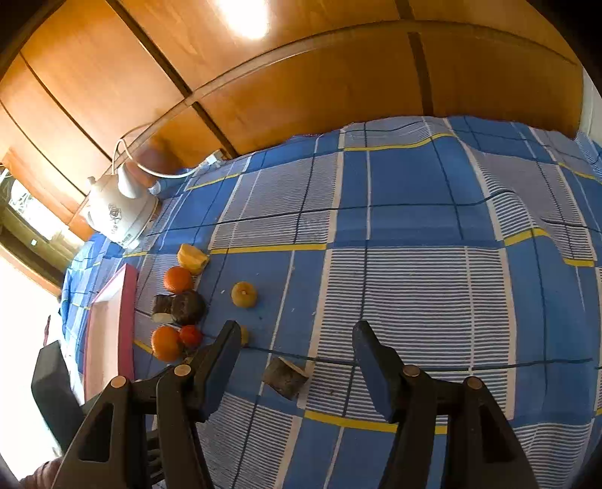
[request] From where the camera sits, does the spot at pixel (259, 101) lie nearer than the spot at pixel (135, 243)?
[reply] yes
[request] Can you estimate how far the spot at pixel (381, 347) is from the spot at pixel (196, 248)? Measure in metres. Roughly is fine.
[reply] 0.28 m
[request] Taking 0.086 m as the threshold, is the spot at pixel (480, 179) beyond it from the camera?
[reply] yes
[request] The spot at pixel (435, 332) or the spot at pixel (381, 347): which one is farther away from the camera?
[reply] the spot at pixel (435, 332)
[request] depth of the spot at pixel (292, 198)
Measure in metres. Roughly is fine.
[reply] 0.28 m
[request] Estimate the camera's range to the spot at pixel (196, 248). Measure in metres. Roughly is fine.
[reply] 0.30 m
